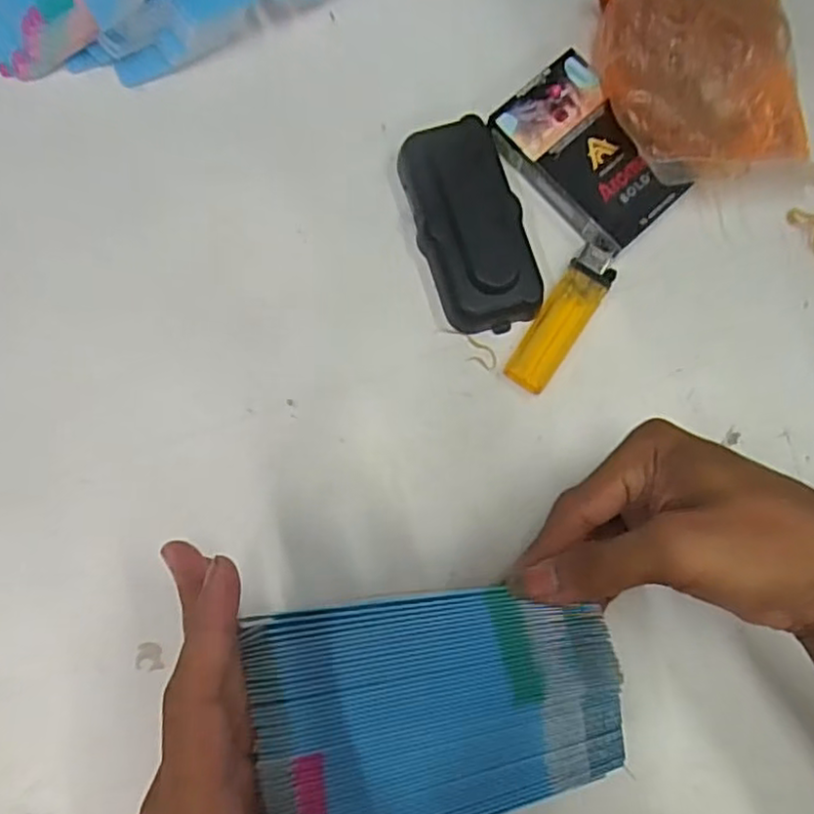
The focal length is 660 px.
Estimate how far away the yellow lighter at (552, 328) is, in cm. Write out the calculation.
Edges: (605, 251), (519, 386)
Physical size ≈ 8.2 cm
Size in pixels = √((605 - 519)² + (386 - 251)²) = 160 px
Distance = focal length · physical size / size in pixels = 660 · 8.2 / 160 = 33.8 cm
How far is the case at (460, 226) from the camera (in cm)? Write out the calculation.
Edges: (436, 126), (504, 332)
Physical size ≈ 11.1 cm
Size in pixels = √((504 - 436)² + (332 - 126)²) = 217 px
Distance = focal length · physical size / size in pixels = 660 · 11.1 / 217 = 33.8 cm
